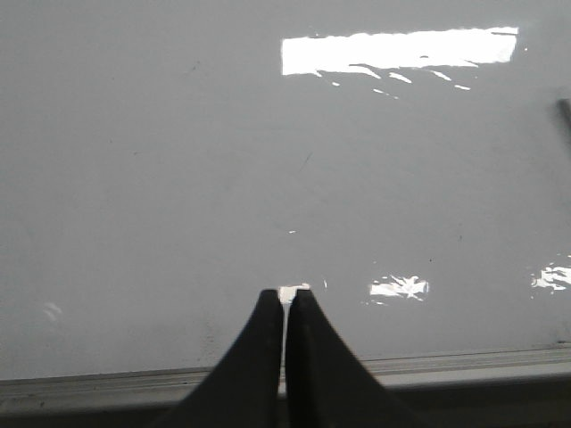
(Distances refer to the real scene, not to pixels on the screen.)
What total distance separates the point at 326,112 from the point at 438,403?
0.189 meters

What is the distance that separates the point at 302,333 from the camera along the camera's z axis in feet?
0.292

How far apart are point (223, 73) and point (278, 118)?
50 millimetres

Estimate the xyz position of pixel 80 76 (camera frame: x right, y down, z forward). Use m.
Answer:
(-0.136, -0.080, 0.295)

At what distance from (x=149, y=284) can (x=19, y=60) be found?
17.6 centimetres

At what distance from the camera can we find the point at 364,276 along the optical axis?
26.9cm

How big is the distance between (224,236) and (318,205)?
0.063 m

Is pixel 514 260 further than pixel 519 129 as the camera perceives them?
No

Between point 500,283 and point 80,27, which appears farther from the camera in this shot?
point 80,27

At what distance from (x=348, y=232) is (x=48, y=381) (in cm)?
18.9

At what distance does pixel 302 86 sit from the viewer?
0.302 meters

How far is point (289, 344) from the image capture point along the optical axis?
0.096 m

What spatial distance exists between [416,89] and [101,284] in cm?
24.0

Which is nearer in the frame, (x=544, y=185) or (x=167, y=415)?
(x=167, y=415)

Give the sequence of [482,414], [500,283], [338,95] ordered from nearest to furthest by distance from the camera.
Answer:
[482,414] → [500,283] → [338,95]

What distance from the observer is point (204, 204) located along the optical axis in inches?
10.84

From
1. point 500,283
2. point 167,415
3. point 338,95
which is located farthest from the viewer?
point 338,95

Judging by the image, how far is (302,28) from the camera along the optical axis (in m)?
0.315

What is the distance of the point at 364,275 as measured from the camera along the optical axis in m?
0.269

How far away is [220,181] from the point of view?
0.280m

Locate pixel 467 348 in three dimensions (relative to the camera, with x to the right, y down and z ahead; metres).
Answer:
(0.107, 0.090, 0.262)

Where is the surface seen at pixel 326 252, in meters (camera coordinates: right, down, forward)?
(0.025, 0.035, 0.272)

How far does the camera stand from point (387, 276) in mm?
270
